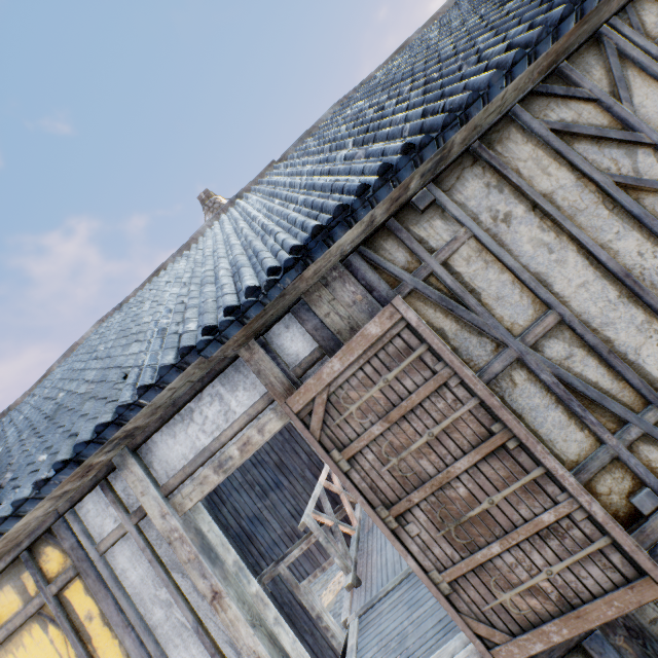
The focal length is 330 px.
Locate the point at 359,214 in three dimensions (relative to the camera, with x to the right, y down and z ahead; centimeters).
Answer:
(19, -73, 209)

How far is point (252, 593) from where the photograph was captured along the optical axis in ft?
8.69

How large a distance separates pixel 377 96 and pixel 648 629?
542 cm

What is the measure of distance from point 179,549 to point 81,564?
89 cm

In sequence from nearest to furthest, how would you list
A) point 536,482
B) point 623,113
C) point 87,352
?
point 536,482
point 623,113
point 87,352

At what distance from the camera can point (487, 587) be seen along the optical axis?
2.09 m

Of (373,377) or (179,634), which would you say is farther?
(179,634)

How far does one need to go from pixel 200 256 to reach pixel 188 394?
7.94ft

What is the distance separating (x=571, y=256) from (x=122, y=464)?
385 centimetres

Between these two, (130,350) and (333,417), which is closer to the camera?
(333,417)

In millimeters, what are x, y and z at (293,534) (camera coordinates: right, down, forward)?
(-862, 4985, 7996)

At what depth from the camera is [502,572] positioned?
2059 mm

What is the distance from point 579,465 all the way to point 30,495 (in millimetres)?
3705

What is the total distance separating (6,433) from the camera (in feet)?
14.7

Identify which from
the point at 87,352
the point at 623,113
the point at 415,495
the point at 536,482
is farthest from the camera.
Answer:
the point at 87,352

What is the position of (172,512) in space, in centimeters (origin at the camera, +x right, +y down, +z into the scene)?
(-124, 145, 259)

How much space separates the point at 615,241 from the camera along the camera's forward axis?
240 centimetres

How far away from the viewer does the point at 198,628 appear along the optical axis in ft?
8.19

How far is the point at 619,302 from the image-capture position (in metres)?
2.36

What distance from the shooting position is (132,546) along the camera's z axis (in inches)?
105

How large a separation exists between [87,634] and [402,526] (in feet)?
8.90

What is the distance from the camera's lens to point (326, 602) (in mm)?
11484

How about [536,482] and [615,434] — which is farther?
[615,434]
